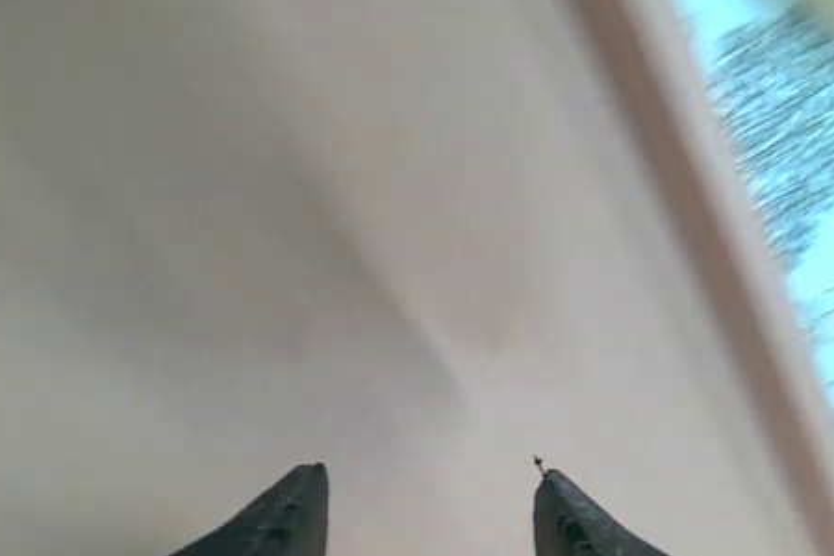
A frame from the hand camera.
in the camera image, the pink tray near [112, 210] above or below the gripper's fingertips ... above
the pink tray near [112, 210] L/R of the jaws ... left
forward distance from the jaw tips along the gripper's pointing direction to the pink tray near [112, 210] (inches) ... 1.8
